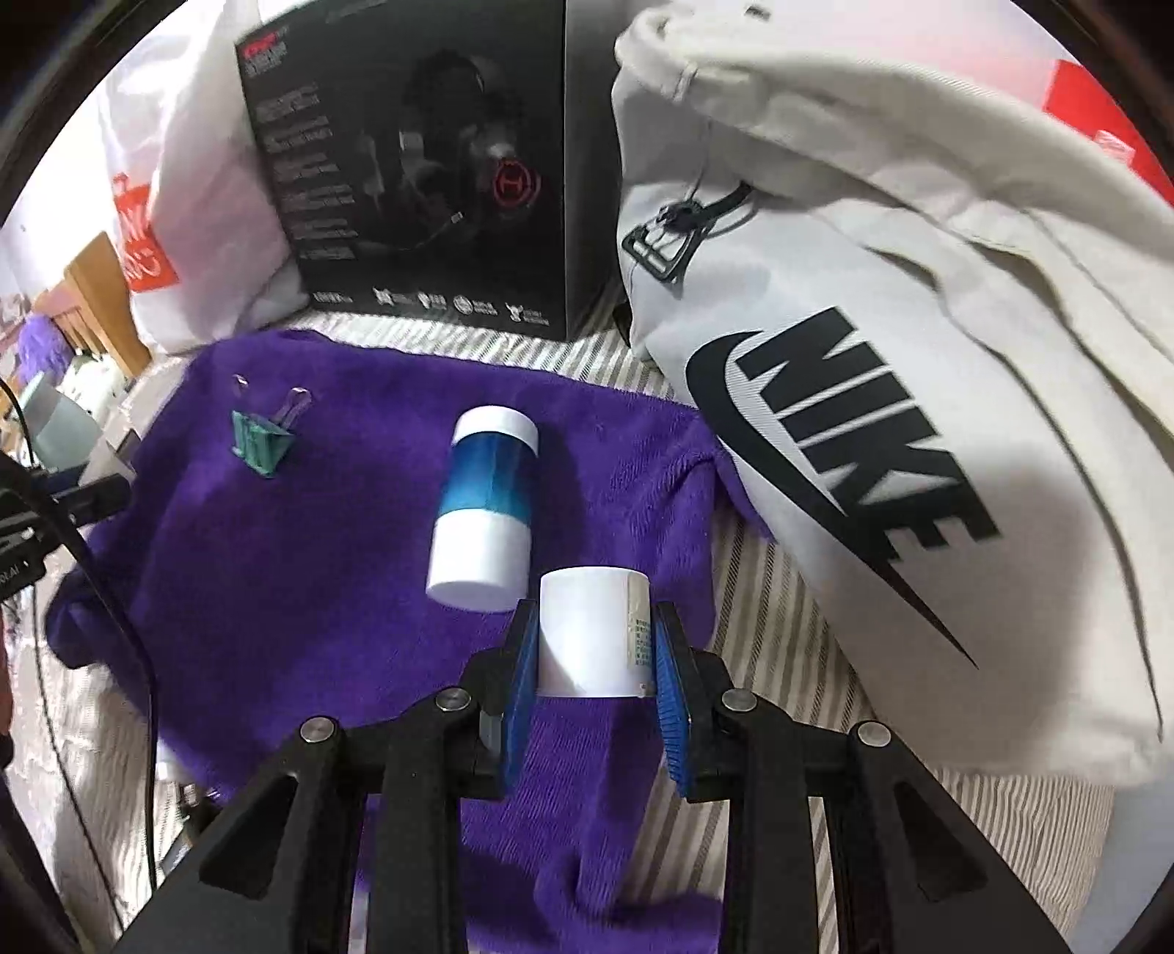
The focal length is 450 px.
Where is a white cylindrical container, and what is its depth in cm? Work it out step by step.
Location: (593, 630)
Opposite edges: (595, 566), (595, 698)
Apparent size = 698 - 566 = 132 px
True size ≈ 3.0 cm
Depth = focal length × true size / apparent size = 450 × 3.0 / 132 = 10.2 cm
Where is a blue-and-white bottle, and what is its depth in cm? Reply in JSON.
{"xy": [483, 505], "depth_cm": 15.3}
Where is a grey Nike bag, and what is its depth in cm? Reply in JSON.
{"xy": [880, 366], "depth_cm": 10.5}
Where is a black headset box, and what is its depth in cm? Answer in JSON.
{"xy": [417, 161], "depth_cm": 16.6}
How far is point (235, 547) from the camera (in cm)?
17.6
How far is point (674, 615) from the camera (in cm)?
10.5
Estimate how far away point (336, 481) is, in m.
0.196
